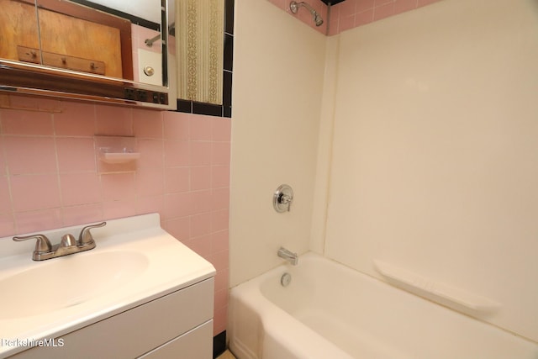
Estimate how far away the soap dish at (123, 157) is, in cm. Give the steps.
Endpoints: (101, 157), (139, 157)
Actual size ≈ 13.6 cm
Size in pixels = 139 − 101 = 38 px
Focal length ≈ 240 px
Distance = focal length × actual size ÷ size in pixels = 240 × 13.6 ÷ 38 = 85.9 cm
